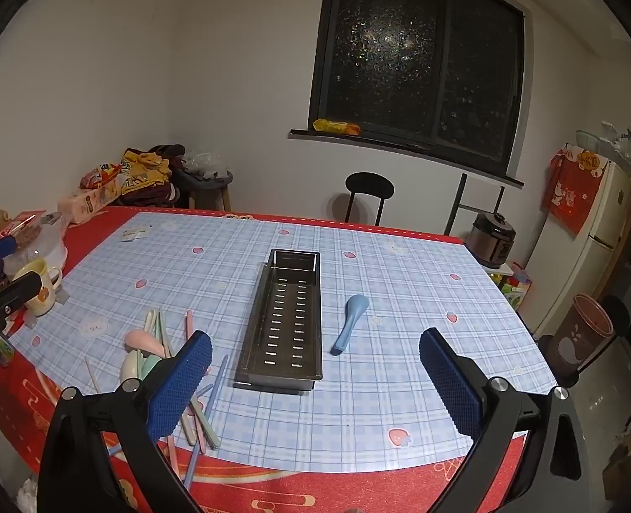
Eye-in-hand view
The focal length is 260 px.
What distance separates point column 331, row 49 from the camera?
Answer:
108.3 centimeters
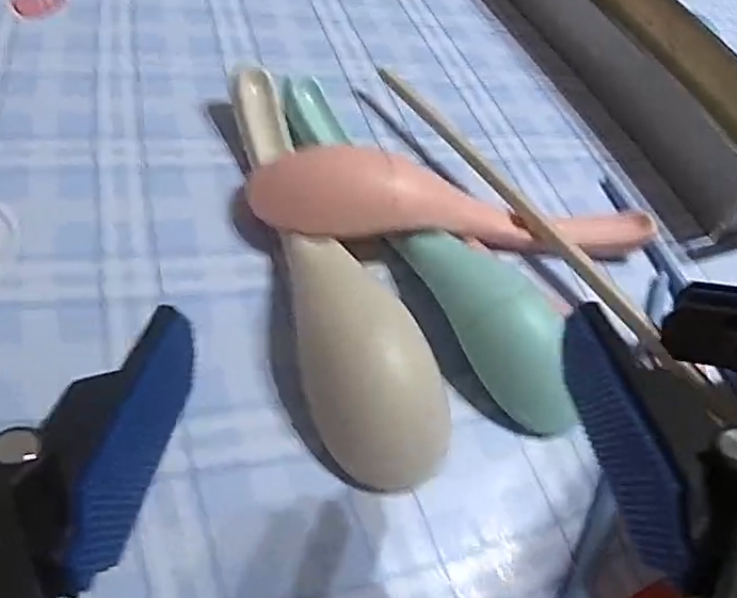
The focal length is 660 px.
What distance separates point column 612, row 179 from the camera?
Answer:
26.8 centimeters
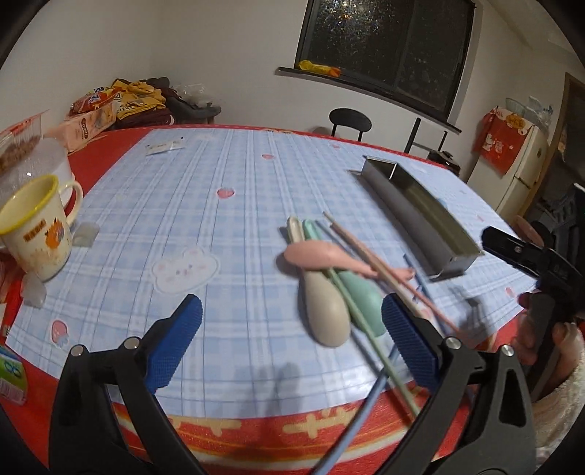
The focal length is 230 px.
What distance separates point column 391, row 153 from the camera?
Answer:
65.1 centimeters
